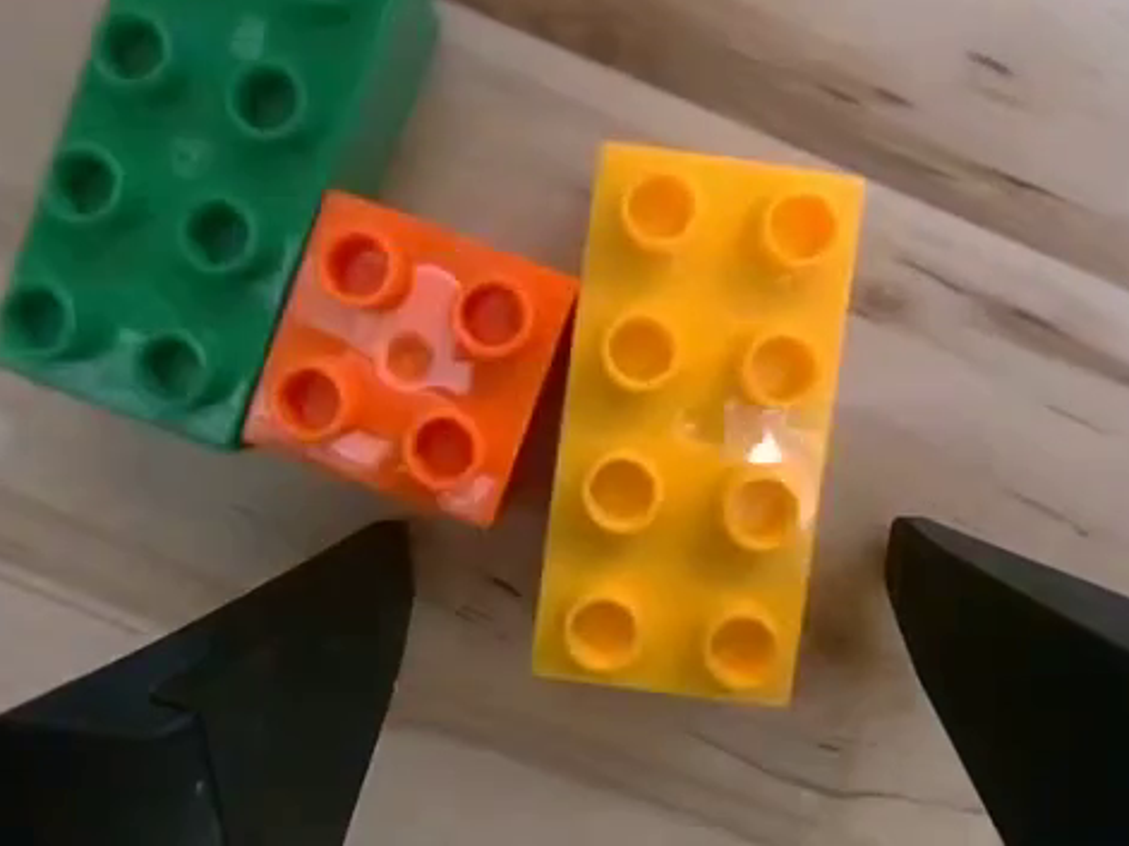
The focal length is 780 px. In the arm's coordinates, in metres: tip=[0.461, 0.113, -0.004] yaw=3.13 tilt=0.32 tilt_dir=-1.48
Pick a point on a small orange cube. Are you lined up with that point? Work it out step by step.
Small orange cube: pixel (408, 379)
Going straight down, the gripper lands at: (660, 547)
Gap right in the image ≈ -0.029 m
Gap up in the image ≈ 0.024 m
Image right, in the arm's axes = (cos(yaw), sin(yaw)) = (cos(3.13), sin(3.13)) = (-1.000, 0.012)
Image up, in the arm's axes = (-sin(yaw), cos(yaw)) = (-0.012, -1.000)
Move = gap right × image right + gap up × image up = -0.029 × (-1.000, 0.012) + 0.024 × (-0.012, -1.000) = (0.029, -0.024) m
Goal = tip + move = (0.461, 0.113) + (0.029, -0.024) = (0.490, 0.089) m
Length of the move = √(0.029² + (-0.024)²) = 0.038 m
Lined up (within 0.02 m)? 0.038 ≥ 0.02, so no
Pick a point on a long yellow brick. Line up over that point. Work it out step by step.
Long yellow brick: pixel (703, 415)
Going straight down, the gripper lands at: (660, 547)
Gap right in the image ≈ 0.004 m
Gap up in the image ≈ 0.020 m
Image right, in the arm's axes = (cos(yaw), sin(yaw)) = (cos(3.13), sin(3.13)) = (-1.000, 0.012)
Image up, in the arm's axes = (-sin(yaw), cos(yaw)) = (-0.012, -1.000)
Move = gap right × image right + gap up × image up = 0.004 × (-1.000, 0.012) + 0.020 × (-0.012, -1.000) = (-0.004, -0.020) m
Goal = tip + move = (0.461, 0.113) + (-0.004, -0.020) = (0.457, 0.093) m
Length of the move = √((-0.004)² + (-0.020)²) = 0.02040 m
Already lined up (within 0.02 m)? 0.02040 ≥ 0.02, so no
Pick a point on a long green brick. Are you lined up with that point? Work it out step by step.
Long green brick: pixel (200, 185)
Going straight down, the gripper lands at: (660, 547)
Gap right in the image ≈ -0.054 m
Gap up in the image ≈ 0.045 m
Image right, in the arm's axes = (cos(yaw), sin(yaw)) = (cos(3.13), sin(3.13)) = (-1.000, 0.012)
Image up, in the arm's axes = (-sin(yaw), cos(yaw)) = (-0.012, -1.000)
Move = gap right × image right + gap up × image up = -0.054 × (-1.000, 0.012) + 0.045 × (-0.012, -1.000) = (0.053, -0.046) m
Goal = tip + move = (0.461, 0.113) + (0.053, -0.046) = (0.514, 0.067) m
Length of the move = √(0.053² + (-0.046)²) = 0.070 m
Lined up (within 0.02 m)? 0.070 ≥ 0.02, so no
